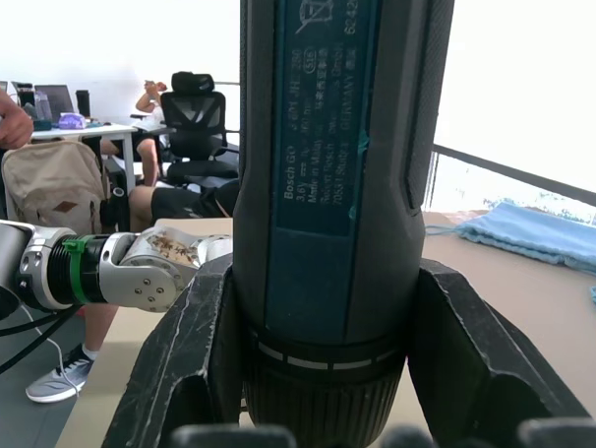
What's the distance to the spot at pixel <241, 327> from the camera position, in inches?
3.2 inches.
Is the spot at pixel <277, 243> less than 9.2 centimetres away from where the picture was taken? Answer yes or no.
Yes.
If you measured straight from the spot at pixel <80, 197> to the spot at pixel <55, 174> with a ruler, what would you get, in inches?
3.5 inches.
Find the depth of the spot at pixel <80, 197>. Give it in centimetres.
113.5 centimetres.
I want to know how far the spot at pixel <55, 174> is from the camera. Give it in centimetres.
109.6 centimetres.
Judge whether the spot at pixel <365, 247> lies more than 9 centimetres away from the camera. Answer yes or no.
No.
